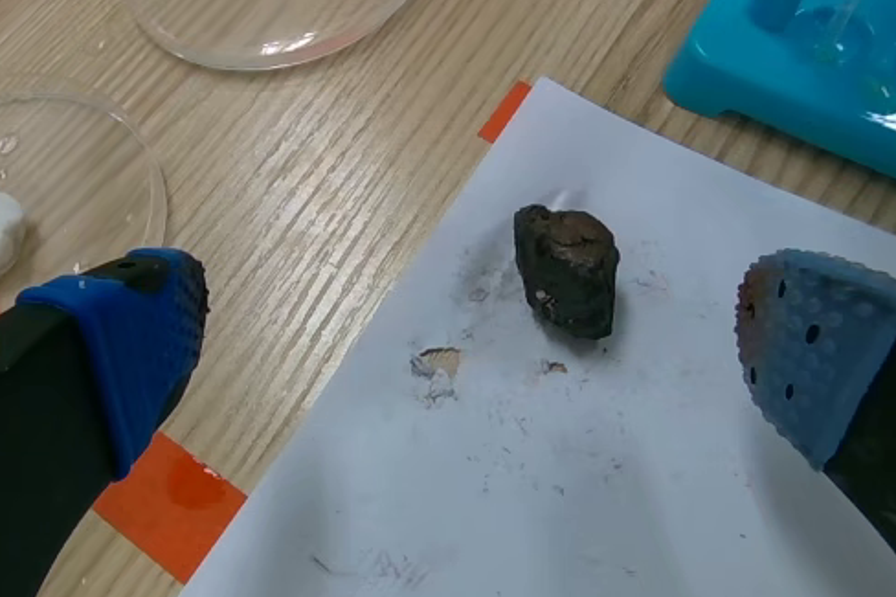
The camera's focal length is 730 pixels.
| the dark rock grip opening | 0.019 m. |
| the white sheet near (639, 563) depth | 0.129 m. |
